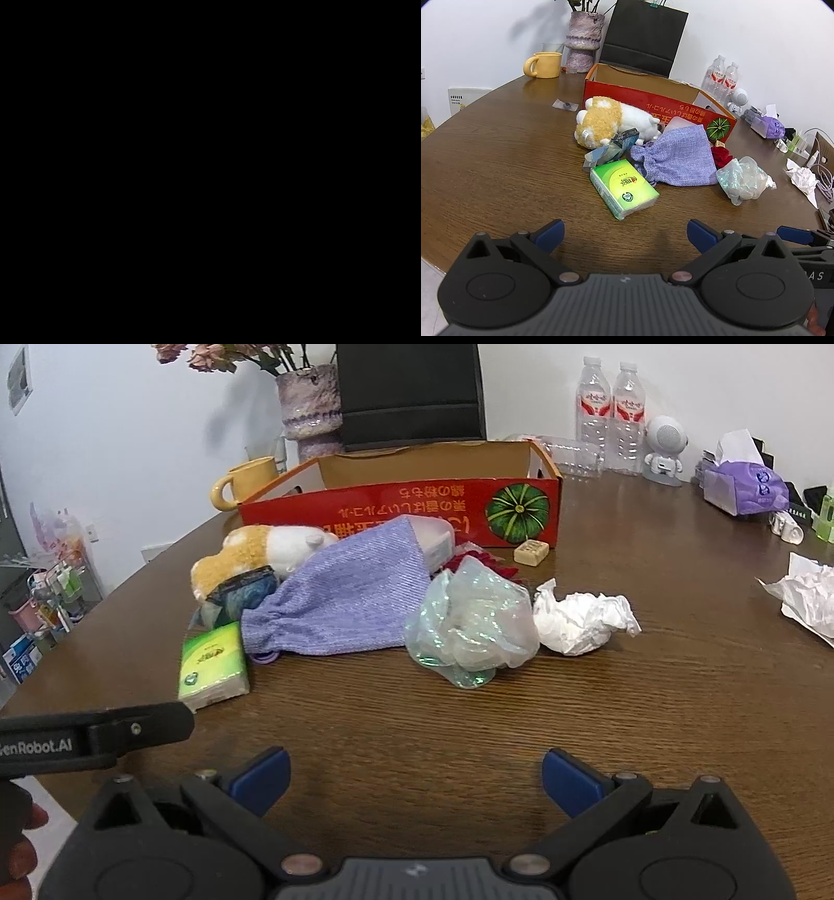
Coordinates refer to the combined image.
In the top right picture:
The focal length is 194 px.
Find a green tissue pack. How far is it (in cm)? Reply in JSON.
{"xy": [625, 188], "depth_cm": 19.8}
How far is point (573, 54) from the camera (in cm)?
59.0
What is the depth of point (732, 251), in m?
0.076
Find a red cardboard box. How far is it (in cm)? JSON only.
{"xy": [653, 103], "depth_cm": 34.0}
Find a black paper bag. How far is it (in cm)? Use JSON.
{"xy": [643, 39], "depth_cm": 54.6}
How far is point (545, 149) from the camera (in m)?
0.249
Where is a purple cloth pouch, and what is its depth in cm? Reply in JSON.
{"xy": [676, 157], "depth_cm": 26.9}
